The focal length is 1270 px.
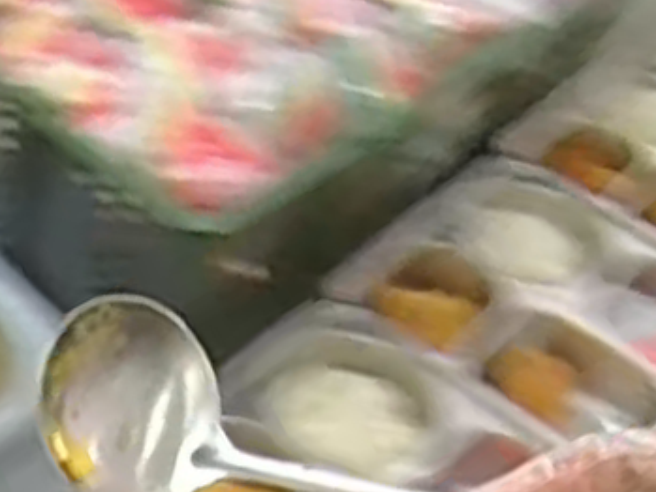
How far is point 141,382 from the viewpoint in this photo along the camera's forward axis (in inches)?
17.75

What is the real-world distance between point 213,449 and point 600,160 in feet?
1.74

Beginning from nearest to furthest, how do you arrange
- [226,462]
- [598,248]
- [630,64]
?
[226,462] → [598,248] → [630,64]

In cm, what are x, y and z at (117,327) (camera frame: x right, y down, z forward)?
(-7.5, 2.9, 44.9)

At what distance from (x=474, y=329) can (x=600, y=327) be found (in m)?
0.07

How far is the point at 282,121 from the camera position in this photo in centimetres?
69.4

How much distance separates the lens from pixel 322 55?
74.7 cm

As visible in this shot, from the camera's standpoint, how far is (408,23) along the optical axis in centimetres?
79.8

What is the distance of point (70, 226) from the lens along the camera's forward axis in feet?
2.42

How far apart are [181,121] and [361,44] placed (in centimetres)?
13.4

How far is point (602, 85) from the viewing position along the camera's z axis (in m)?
1.02

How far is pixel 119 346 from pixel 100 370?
0.01 m

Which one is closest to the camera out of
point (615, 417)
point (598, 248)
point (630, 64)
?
point (615, 417)

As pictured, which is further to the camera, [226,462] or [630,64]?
[630,64]

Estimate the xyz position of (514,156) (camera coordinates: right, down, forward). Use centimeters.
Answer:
(12.7, -6.3, 90.5)

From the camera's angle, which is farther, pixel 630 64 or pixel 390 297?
pixel 630 64

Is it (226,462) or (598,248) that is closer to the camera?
(226,462)

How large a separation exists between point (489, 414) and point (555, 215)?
0.20 meters

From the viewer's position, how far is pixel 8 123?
70.8 cm

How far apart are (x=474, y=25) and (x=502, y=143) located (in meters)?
0.11

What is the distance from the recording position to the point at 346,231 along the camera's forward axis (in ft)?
2.63

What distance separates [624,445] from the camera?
1.320 ft

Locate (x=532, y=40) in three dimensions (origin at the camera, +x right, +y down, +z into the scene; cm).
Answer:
(13.4, -13.7, 85.8)
